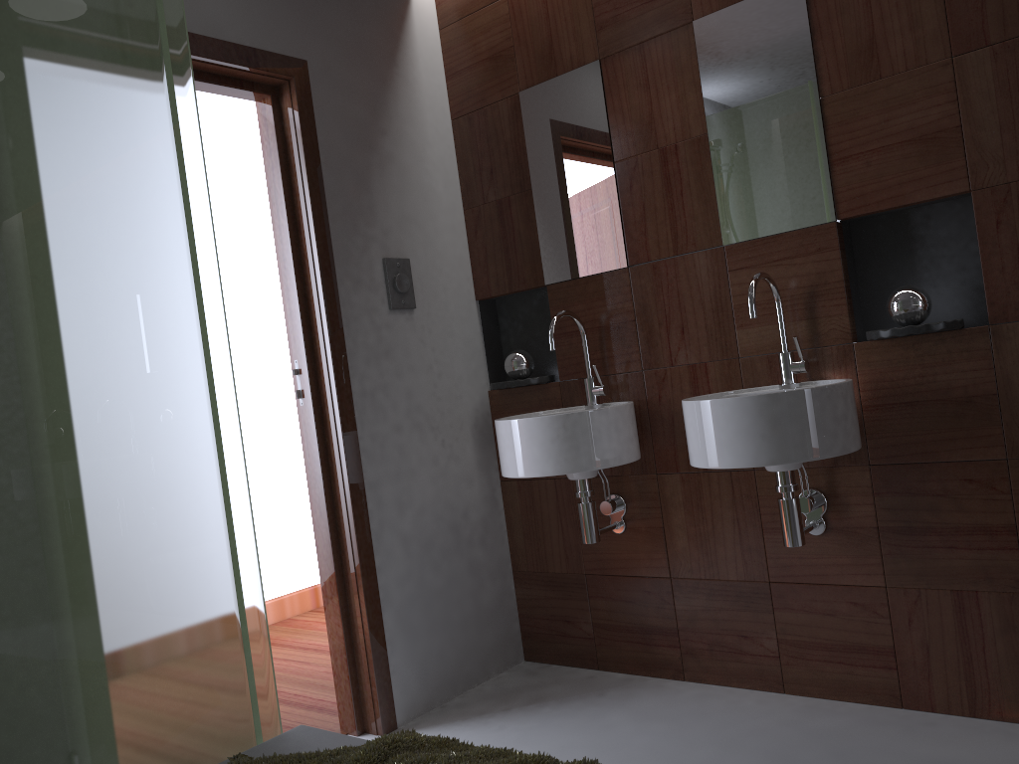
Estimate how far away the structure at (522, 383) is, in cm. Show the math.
Edges: (489, 387), (554, 377)
Physical size ~ 22.2 cm
Size in pixels = sqrt((554 - 489)**2 + (387 - 377)**2) = 66 px
Focal length ~ 880 px
Distance = focal length * physical size / size in pixels = 880 * 22.2 / 66 = 296.0 cm
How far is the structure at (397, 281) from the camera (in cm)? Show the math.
Edges: (395, 257), (402, 309)
Physical size ~ 16.7 cm
Size in pixels = sqrt((402 - 395)**2 + (309 - 257)**2) = 52 px
Distance = focal length * physical size / size in pixels = 880 * 16.7 / 52 = 282.6 cm
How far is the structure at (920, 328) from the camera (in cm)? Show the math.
Edges: (866, 336), (964, 324)
Physical size ~ 24.4 cm
Size in pixels = sqrt((964 - 866)**2 + (336 - 324)**2) = 99 px
Distance = focal length * physical size / size in pixels = 880 * 24.4 / 99 = 216.9 cm
